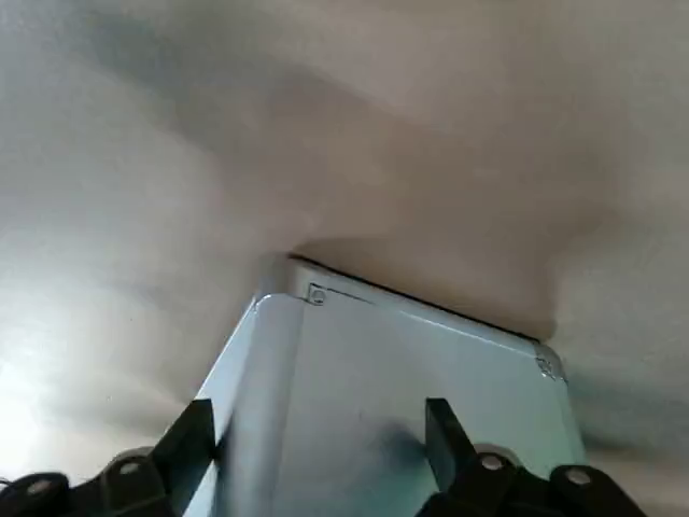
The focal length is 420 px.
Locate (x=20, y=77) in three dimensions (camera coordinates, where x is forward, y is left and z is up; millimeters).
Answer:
(122, 96, 54)

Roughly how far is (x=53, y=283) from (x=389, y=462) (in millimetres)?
186

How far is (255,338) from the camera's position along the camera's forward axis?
0.15 metres

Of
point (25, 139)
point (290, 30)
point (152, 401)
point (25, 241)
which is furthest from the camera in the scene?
point (152, 401)

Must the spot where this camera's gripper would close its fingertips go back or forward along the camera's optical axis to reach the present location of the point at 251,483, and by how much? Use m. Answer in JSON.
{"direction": "back", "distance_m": 0.037}

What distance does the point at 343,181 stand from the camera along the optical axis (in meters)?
0.14

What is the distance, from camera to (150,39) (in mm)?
111

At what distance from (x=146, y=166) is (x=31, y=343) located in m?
0.20

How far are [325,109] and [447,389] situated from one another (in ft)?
0.38

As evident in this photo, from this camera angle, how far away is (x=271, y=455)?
12.4 centimetres

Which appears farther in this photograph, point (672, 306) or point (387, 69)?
point (672, 306)

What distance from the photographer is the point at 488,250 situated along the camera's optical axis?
0.17m

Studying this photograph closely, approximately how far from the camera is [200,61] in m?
0.12

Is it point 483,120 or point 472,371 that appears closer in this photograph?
point 483,120

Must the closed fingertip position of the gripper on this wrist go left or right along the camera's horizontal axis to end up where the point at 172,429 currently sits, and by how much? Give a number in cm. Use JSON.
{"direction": "left", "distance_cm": 4.1}

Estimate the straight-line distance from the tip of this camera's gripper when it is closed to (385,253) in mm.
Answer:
65

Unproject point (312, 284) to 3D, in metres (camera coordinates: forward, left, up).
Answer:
(0.166, 0.013, -0.010)

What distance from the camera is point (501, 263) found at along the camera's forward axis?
0.17 metres

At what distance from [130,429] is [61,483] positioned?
0.36m

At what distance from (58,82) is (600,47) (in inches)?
5.93

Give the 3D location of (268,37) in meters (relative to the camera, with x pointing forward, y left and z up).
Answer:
(0.109, 0.020, 0.058)

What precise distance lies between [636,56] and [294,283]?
0.13 metres

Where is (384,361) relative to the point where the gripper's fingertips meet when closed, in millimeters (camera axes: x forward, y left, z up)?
(4, -23, 16)

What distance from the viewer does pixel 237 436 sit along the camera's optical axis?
130 millimetres

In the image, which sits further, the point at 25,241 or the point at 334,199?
the point at 25,241

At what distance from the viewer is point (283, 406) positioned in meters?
0.13

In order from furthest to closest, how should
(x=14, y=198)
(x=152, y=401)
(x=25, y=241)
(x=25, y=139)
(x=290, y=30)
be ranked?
(x=152, y=401) → (x=25, y=241) → (x=14, y=198) → (x=25, y=139) → (x=290, y=30)
